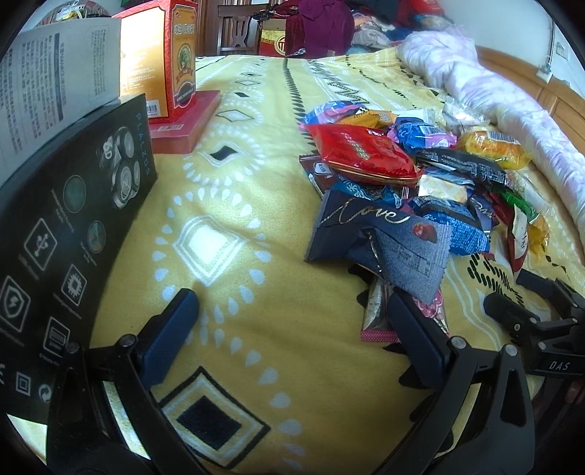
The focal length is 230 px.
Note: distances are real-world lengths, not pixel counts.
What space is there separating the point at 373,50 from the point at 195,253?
63.64 inches

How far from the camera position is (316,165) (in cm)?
16.8

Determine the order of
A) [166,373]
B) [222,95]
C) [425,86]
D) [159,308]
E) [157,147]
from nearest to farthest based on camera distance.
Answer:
[166,373] < [159,308] < [157,147] < [222,95] < [425,86]

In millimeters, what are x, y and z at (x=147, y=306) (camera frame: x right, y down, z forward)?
(-68, 35, 88)

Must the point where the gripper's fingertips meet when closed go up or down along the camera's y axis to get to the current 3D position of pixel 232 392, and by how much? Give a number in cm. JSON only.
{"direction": "down", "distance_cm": 2.7}

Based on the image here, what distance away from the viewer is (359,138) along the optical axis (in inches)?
6.42

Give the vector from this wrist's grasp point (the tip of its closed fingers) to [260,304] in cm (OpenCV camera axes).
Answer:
(-1.2, -0.3, -3.4)

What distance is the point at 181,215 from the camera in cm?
13.1

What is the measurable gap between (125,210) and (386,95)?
2.039ft

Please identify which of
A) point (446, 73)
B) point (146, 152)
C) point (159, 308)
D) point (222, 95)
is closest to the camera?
point (159, 308)

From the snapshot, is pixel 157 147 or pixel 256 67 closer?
pixel 157 147

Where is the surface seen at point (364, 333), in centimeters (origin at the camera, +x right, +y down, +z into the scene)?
(3.5, 4.6, 9.2)

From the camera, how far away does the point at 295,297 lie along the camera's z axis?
0.101 meters

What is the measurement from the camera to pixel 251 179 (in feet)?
0.534

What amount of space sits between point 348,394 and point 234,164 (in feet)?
0.569

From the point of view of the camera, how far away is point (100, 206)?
8.5cm

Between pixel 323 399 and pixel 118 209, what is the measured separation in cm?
14.3

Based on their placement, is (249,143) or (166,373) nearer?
(166,373)

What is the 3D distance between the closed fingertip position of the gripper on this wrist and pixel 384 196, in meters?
0.091

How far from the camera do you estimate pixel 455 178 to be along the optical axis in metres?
0.172

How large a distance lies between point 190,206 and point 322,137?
0.110 meters

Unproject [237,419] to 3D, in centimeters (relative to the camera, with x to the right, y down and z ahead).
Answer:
(-1.9, 7.0, 6.1)

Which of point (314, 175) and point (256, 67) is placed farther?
point (256, 67)

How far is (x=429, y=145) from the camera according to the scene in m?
0.190

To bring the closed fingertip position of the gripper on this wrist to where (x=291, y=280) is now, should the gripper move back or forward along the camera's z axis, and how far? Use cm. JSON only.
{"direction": "back", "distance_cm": 2.3}

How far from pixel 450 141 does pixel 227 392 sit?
285mm

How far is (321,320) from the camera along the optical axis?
9.4 cm
